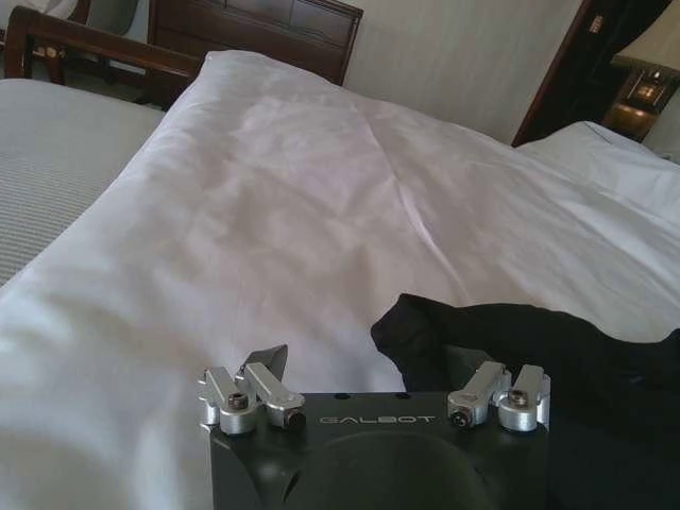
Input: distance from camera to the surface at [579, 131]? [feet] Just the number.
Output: 4.3
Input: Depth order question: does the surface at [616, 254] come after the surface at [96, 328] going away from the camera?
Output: Yes
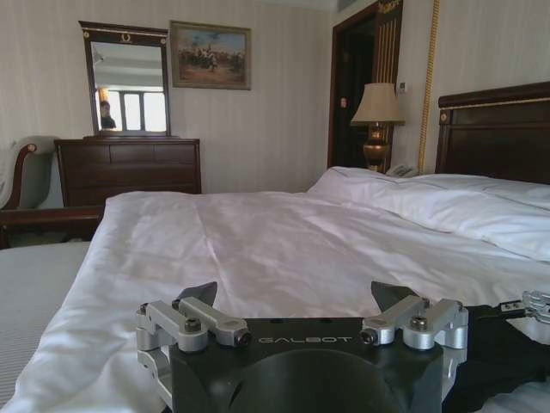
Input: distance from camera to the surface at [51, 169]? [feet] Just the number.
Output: 9.8
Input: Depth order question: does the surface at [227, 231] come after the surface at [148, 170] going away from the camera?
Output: No
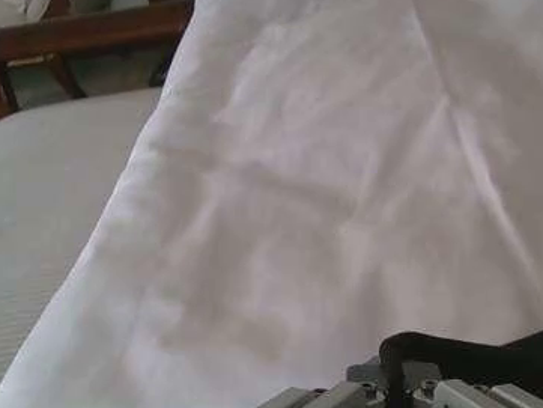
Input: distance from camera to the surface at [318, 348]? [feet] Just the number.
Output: 0.9
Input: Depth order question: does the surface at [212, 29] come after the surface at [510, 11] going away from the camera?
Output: Yes
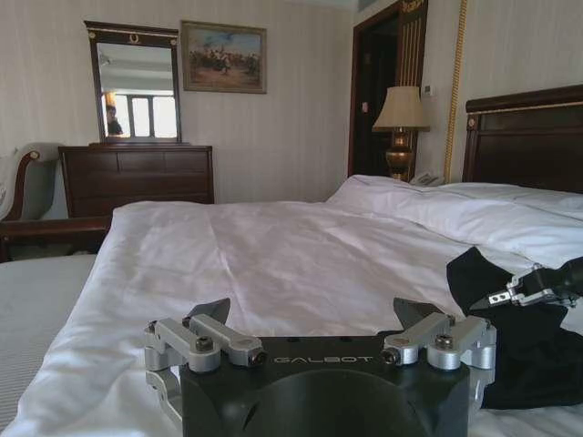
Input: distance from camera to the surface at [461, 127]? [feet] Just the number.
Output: 8.2
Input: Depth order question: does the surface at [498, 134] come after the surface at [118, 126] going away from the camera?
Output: No
